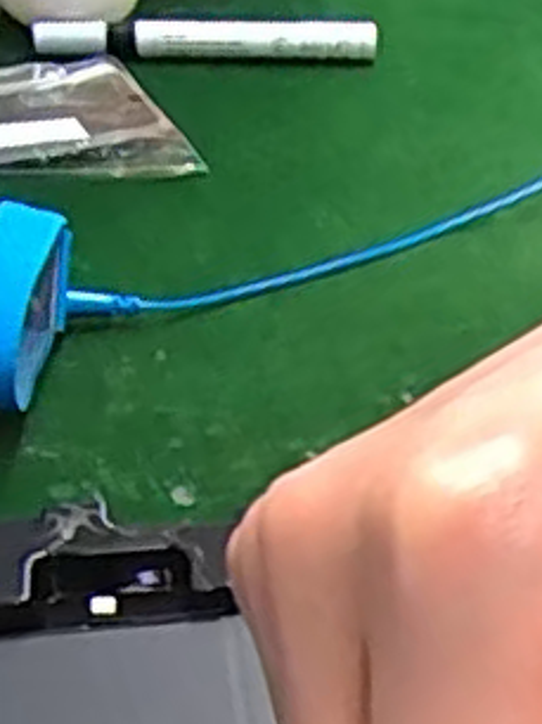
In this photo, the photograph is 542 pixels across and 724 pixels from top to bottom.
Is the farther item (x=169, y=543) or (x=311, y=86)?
(x=311, y=86)

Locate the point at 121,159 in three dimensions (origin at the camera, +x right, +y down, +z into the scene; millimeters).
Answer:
(-53, -72, 472)

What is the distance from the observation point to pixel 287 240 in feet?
1.453

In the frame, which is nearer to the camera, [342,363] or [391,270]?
[342,363]

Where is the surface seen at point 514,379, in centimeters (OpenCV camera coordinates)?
(2.8, 0.2, 15.1)

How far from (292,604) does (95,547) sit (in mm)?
110

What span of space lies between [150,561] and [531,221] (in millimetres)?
251

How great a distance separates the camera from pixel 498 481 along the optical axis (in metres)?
0.133

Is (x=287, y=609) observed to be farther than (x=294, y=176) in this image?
No

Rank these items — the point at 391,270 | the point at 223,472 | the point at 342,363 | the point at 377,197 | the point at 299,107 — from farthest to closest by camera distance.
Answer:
the point at 299,107 > the point at 377,197 > the point at 391,270 > the point at 342,363 > the point at 223,472

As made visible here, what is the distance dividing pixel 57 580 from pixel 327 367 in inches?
5.84

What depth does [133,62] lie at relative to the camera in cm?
55.2

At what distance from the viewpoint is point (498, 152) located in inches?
19.93

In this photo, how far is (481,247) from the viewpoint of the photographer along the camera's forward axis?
447mm

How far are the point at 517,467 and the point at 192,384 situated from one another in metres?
0.250

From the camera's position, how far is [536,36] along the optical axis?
0.597 m

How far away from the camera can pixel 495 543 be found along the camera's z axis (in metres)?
0.129

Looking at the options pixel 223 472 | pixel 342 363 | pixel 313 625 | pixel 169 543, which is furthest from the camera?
pixel 342 363

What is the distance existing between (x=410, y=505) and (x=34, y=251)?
0.811ft

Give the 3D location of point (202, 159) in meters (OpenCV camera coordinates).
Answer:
(-0.025, -0.073, 0.477)

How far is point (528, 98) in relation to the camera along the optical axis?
0.543 metres

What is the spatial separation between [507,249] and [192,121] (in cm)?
14.0

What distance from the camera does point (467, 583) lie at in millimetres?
127
